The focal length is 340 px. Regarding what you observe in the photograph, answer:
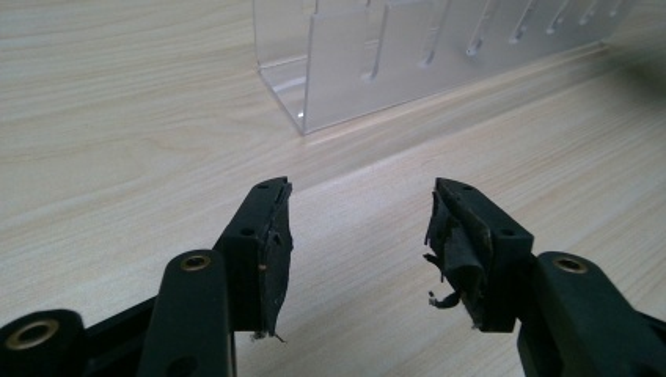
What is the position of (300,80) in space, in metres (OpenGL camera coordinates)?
(-0.021, 0.070, -0.220)

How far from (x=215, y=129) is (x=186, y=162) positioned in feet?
0.088

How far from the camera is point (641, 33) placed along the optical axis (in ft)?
1.064

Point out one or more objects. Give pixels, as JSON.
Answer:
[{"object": "clear rack", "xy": [354, 65]}]

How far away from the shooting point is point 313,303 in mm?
142

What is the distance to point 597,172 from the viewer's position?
208mm

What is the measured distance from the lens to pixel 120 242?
0.482ft

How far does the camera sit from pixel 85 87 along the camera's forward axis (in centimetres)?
19.7

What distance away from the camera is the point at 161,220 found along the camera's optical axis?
6.12 inches

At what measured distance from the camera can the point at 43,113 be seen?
0.183 m

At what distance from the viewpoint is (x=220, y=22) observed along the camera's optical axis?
0.824 feet

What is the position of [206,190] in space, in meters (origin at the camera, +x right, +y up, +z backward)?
(-0.062, -0.001, -0.167)

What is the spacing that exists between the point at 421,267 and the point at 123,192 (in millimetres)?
145

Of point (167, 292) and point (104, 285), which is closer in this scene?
point (167, 292)

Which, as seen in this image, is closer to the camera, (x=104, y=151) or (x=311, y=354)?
(x=311, y=354)

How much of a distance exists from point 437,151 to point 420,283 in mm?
84

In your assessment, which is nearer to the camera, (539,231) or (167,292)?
(167,292)

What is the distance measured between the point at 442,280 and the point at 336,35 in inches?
4.56
